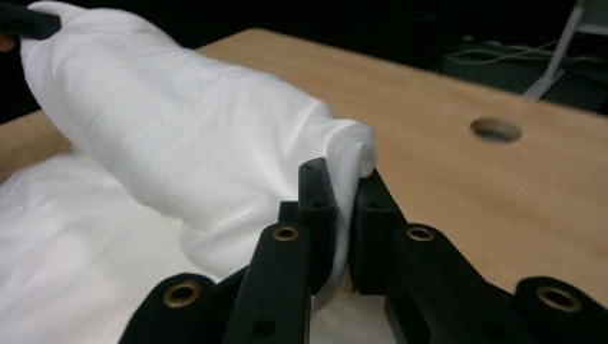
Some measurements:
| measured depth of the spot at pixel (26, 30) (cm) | 25.3 |
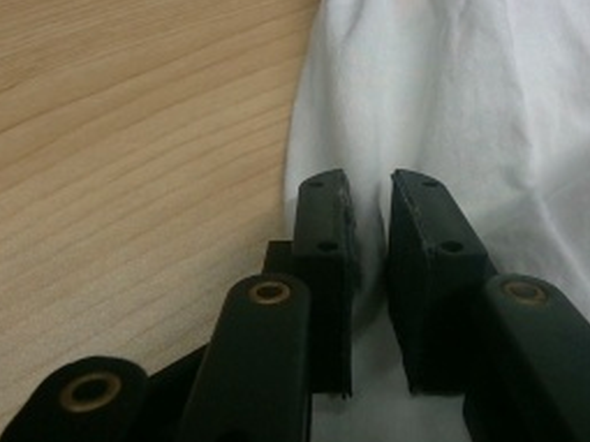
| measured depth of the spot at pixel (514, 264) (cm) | 11.2 |
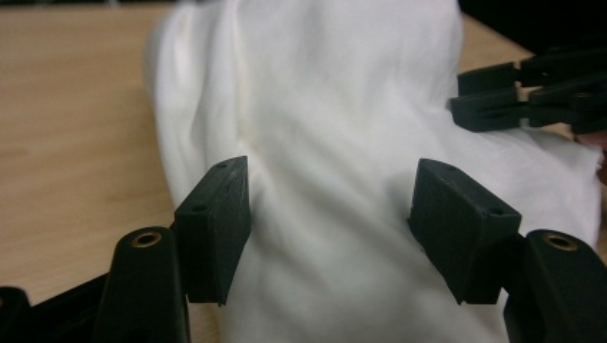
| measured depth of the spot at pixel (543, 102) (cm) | 18.8 |
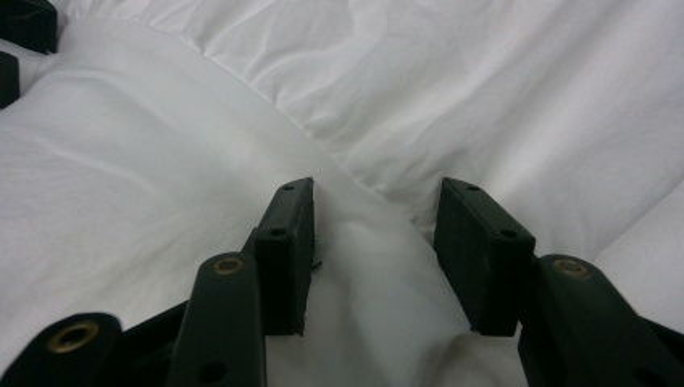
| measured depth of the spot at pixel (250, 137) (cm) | 13.9 |
